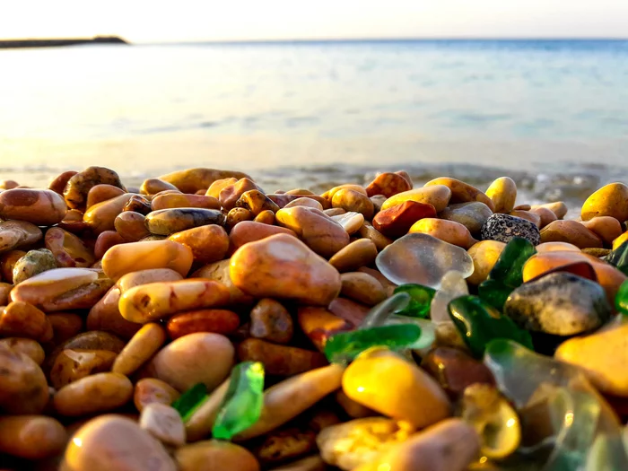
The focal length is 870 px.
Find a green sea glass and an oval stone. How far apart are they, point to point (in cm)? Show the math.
Green sea glass: at (370, 339), depth ≈ 20.0 cm
Oval stone: at (284, 271), depth ≈ 21.9 cm
Offset in the image plane ≈ 2.5 cm
Depth offset = 21.9 - 20.0 = 1.9 cm
Distance = √(offset in the image plane² + depth offset²) = √(2.5² + 1.9²) = 3.1 cm
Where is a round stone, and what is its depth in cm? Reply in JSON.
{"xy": [510, 229], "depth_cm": 27.6}
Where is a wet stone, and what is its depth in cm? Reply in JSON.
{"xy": [559, 305], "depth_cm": 20.0}
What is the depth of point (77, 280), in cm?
24.1
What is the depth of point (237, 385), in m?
0.196
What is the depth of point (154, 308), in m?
0.217
